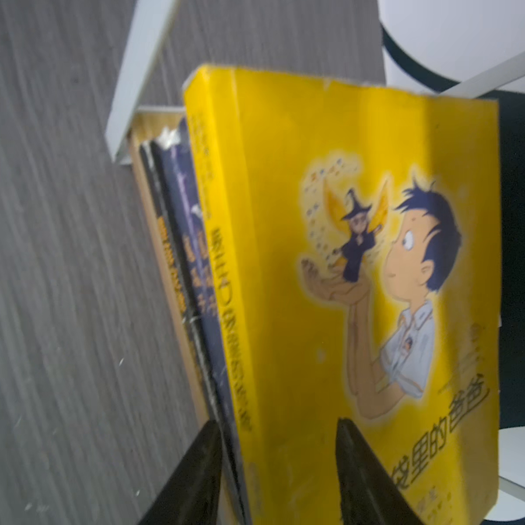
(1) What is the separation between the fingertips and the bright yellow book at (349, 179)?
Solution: 8.2 cm
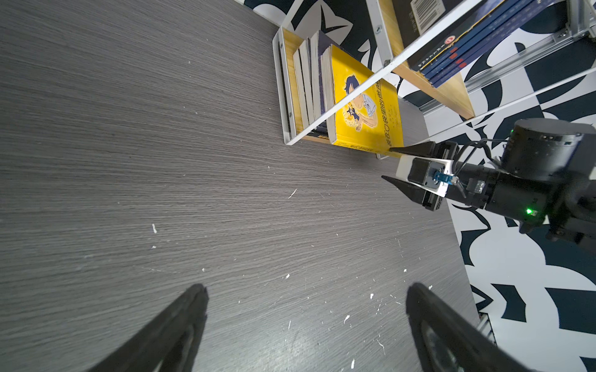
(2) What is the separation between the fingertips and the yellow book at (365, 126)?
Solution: 31.7 cm
